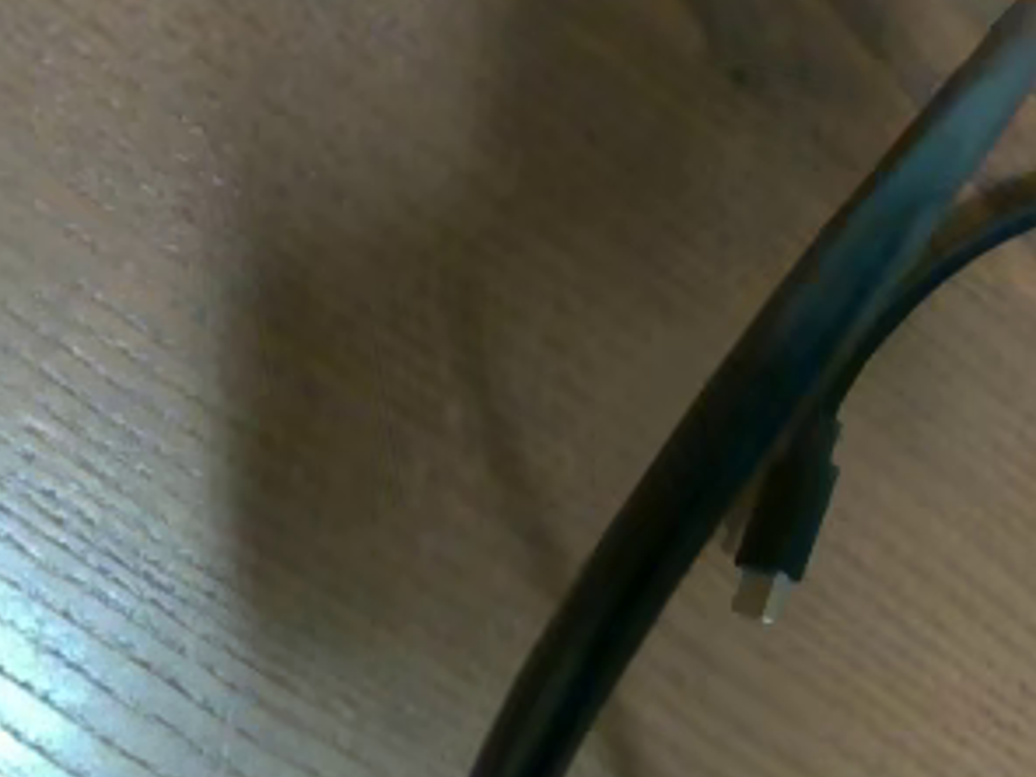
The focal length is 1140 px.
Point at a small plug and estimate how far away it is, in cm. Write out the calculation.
Location: (803, 477)
Edges: (751, 614), (820, 419)
Apparent span = √((820 − 751)² + (614 − 419)²) = 207 px
True span ≈ 3.2 cm
Depth = focal length × true span ÷ apparent span = 1140 × 3.2 ÷ 207 = 17.6 cm
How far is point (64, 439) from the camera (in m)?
0.16
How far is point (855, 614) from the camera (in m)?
0.18
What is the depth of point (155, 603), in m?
0.17
